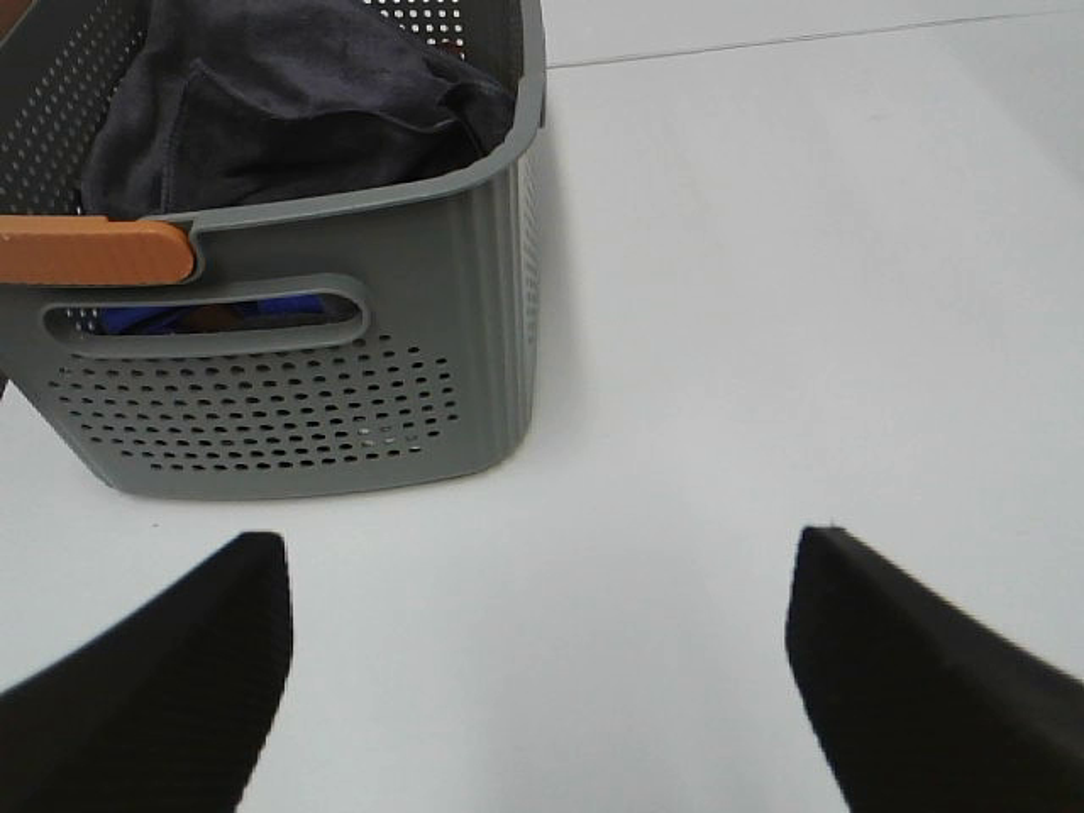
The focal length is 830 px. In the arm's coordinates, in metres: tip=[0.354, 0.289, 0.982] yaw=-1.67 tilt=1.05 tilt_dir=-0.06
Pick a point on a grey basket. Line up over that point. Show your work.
Grey basket: pixel (290, 409)
Going straight down, the gripper lands: below the image
Error right in the image ≈ -0.114 m
Error up in the image ≈ 0.165 m
Image right, in the arm's axes = (cos(yaw), sin(yaw)) = (cos(-1.67), sin(-1.67)) = (-0.099, -0.995)
Image up, in the arm's axes = (-sin(yaw), cos(yaw)) = (0.995, -0.099)
Move = error right · image right + error up · image up = -0.114 · (-0.099, -0.995) + 0.165 · (0.995, -0.099) = (0.175, 0.097) m
Goal = tip + move = (0.354, 0.289) + (0.175, 0.097) = (0.529, 0.386) m
Distance to move = √(0.175² + 0.097²) = 0.200 m
Lined up to begin with (within 0.02 m)? 0.200 ≥ 0.02, so no
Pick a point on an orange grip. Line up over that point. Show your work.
Orange grip: pixel (94, 253)
Going straight down, the gripper lands: below the image
Error right in the image ≈ -0.149 m
Error up in the image ≈ 0.154 m
Image right, in the arm's axes = (cos(yaw), sin(yaw)) = (cos(-1.67), sin(-1.67)) = (-0.099, -0.995)
Image up, in the arm's axes = (-sin(yaw), cos(yaw)) = (0.995, -0.099)
Move = error right · image right + error up · image up = -0.149 · (-0.099, -0.995) + 0.154 · (0.995, -0.099) = (0.168, 0.133) m
Goal = tip + move = (0.354, 0.289) + (0.168, 0.133) = (0.522, 0.422) m
Distance to move = √(0.168² + 0.133²) = 0.214 m
Lined up to begin with (within 0.02 m)? 0.214 ≥ 0.02, so no
